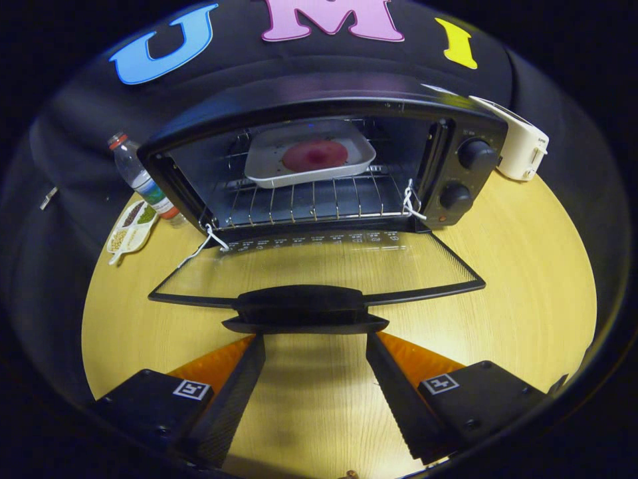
Input: Say the depth of the surface at (444, 329).
Output: Depth: 18.2 cm.
Input: Quick one: depth of the small divided dish seen at (131, 229)?
Output: About 31.8 cm from the camera.
Input: farther from camera: the surface at (320, 376) than the surface at (280, 237)? (yes/no)
Output: no
Input: Is the gap between the camera and the surface at (226, 227) smaller than 20 cm? (yes/no)
Output: no
Input: I'd like to know the distance between the small divided dish seen at (131, 229) and the surface at (397, 369).
Output: Somewhere around 48.9 cm.
